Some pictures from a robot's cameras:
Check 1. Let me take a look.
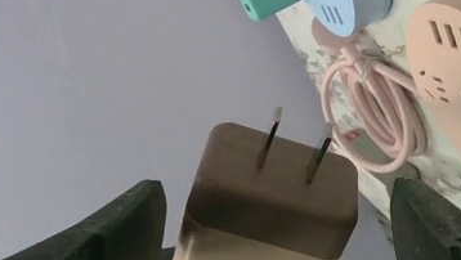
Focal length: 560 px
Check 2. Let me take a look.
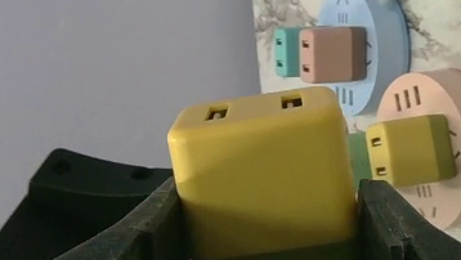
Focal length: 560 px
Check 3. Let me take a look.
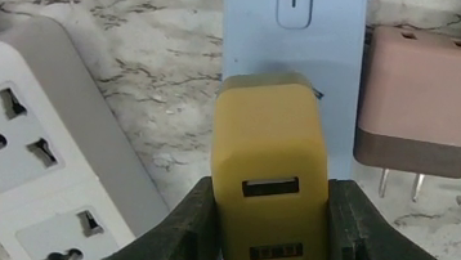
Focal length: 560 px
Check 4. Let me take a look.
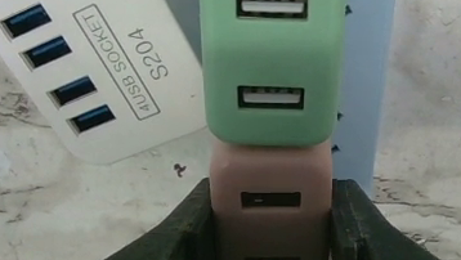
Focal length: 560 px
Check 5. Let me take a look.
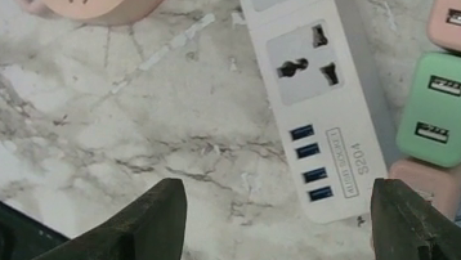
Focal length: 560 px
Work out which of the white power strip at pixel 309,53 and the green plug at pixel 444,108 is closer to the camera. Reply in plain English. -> That's the green plug.
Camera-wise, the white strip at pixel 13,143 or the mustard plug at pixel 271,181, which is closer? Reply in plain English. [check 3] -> That's the mustard plug.
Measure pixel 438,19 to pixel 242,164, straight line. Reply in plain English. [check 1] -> About 15.5 cm apart.
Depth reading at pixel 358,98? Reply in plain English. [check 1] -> That's 47.8 cm.
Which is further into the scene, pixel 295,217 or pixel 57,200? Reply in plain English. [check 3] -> Pixel 57,200 is farther.
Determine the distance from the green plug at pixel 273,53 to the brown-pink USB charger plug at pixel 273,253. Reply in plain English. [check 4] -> They're about 4.9 cm apart.
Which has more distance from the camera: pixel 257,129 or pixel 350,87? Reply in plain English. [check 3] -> The farther one is pixel 350,87.
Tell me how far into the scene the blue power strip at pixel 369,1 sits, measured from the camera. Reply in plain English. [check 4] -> Close to 13.8 cm.
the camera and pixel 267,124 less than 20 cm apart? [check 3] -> Yes
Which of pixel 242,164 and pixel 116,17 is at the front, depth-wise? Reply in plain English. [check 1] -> Pretty sure it's pixel 242,164.
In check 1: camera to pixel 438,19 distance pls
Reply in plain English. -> About 24.9 cm.
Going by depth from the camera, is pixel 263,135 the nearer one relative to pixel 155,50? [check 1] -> Yes
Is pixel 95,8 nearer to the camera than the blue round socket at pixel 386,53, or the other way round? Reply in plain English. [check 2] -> The blue round socket at pixel 386,53 is closer to the camera.
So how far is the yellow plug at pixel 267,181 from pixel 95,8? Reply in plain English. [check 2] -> Straight line: 64.8 cm.
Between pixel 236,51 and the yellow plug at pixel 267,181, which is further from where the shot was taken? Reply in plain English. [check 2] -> Pixel 236,51.
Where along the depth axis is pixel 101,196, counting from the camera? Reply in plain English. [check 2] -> Pixel 101,196 sits about 21.2 cm away.
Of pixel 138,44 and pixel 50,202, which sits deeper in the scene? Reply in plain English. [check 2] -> Pixel 138,44 is the farther one.
